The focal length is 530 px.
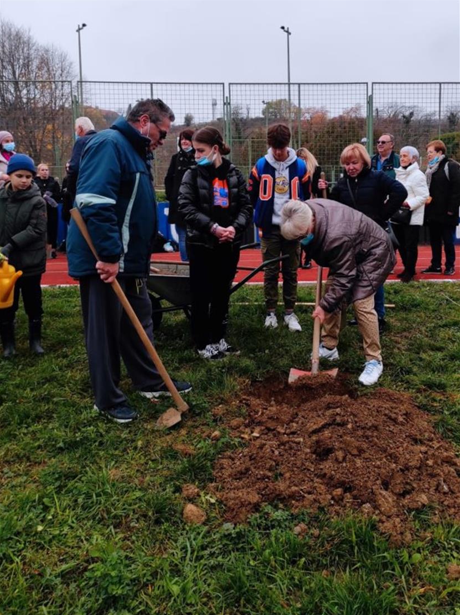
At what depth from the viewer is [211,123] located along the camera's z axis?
1270 cm

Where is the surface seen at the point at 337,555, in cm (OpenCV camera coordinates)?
(48, 110, 235)

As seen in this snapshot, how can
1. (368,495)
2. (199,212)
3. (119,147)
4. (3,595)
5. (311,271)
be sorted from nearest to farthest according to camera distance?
(3,595)
(368,495)
(119,147)
(199,212)
(311,271)

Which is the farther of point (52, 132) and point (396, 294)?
point (52, 132)

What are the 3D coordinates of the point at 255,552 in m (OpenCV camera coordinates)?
(0.11, 1.09, 2.36)

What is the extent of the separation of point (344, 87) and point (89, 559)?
1266cm

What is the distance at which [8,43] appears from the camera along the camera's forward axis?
2434 centimetres

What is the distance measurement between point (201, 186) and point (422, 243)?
9.88 m

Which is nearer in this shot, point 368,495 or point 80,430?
point 368,495

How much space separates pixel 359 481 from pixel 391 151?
6152 mm

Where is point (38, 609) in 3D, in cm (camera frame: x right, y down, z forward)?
(-75, 118, 207)

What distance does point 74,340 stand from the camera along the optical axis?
17.1ft

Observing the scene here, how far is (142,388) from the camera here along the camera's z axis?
3.93 metres

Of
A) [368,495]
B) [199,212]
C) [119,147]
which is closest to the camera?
[368,495]

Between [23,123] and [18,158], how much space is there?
938 cm

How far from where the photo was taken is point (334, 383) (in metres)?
3.89

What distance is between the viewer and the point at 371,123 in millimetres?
12963

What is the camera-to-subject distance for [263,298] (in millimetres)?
6598

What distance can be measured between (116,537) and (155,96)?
11.7 meters

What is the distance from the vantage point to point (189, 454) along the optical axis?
3101 millimetres

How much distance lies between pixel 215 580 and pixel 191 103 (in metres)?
11.9

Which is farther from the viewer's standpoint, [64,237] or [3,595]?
[64,237]

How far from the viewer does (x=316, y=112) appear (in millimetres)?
12876
